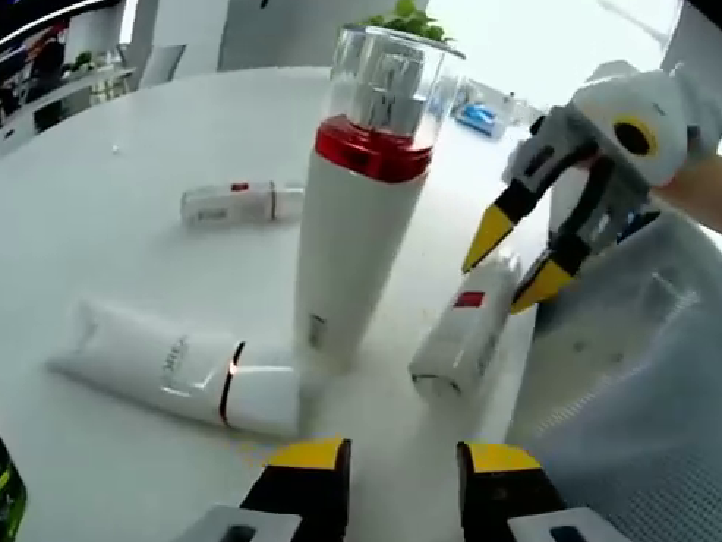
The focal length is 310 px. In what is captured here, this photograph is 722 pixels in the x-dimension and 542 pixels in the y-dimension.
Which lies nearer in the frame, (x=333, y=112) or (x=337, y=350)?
(x=333, y=112)

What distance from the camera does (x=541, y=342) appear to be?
22.2cm

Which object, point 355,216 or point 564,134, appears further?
point 564,134

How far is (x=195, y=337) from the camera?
141 mm

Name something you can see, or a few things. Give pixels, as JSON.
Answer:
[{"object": "white table", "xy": [101, 216]}]

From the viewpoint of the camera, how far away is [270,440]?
0.135 metres

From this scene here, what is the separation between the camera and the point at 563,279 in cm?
16.4

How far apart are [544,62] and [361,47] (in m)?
2.381

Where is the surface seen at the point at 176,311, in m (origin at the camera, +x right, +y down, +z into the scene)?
(-0.123, 0.023, 0.179)

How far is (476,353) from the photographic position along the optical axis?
0.131 meters

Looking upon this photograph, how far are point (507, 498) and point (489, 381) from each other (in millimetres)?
137

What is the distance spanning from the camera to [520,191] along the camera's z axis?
0.169 metres

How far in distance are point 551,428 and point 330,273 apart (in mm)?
170

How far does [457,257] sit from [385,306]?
10.6cm

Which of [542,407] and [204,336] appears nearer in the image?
[204,336]

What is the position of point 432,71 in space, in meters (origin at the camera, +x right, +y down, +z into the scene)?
(0.020, -0.065, 0.083)

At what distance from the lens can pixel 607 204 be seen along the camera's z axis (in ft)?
0.488

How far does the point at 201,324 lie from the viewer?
17.6cm
